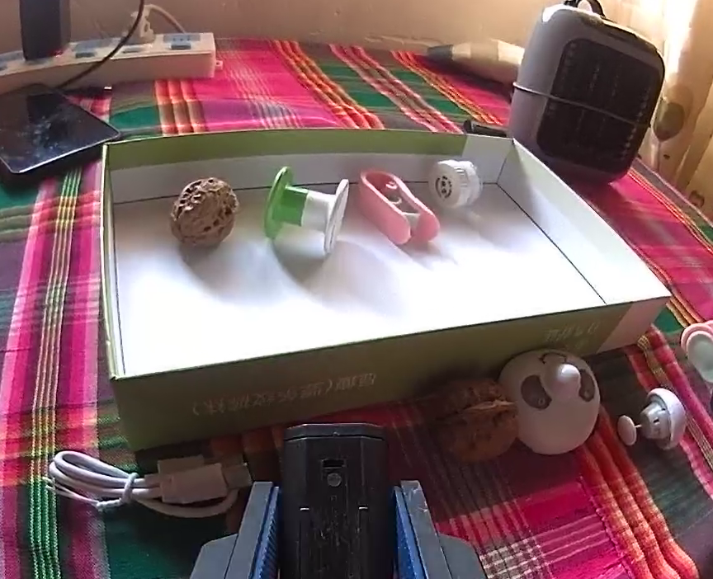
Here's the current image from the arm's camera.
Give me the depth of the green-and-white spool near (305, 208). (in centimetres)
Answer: Roughly 22 cm from the viewpoint.
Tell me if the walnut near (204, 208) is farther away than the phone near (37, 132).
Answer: no
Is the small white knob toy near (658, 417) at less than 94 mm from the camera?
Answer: no
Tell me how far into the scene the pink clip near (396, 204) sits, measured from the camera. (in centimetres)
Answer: 26 cm, roughly.
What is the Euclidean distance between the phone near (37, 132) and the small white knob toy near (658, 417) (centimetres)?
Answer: I'd say 37 cm.
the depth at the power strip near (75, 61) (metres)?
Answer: About 0.34 m.
